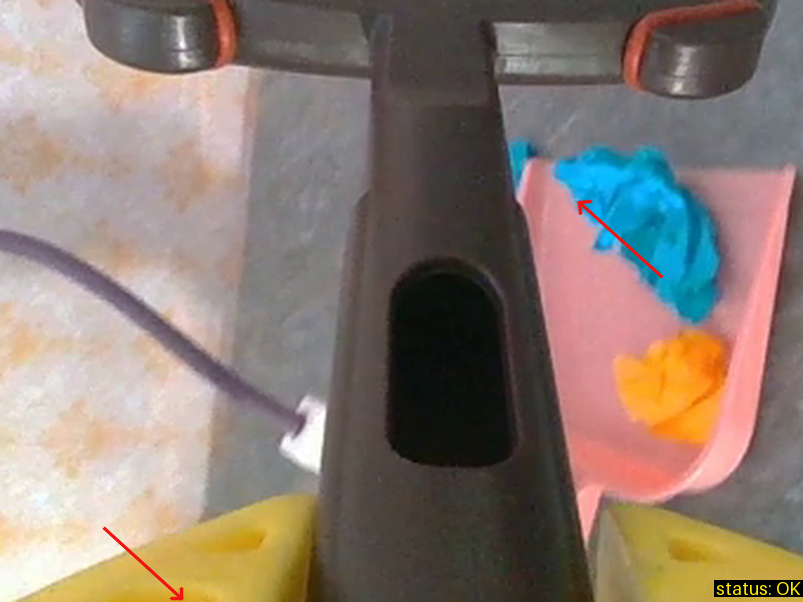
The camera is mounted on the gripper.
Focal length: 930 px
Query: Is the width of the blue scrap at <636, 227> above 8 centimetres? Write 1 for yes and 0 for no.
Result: 0
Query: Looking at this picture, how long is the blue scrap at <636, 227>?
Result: 8.0 centimetres.
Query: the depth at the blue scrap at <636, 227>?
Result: 35.6 centimetres.
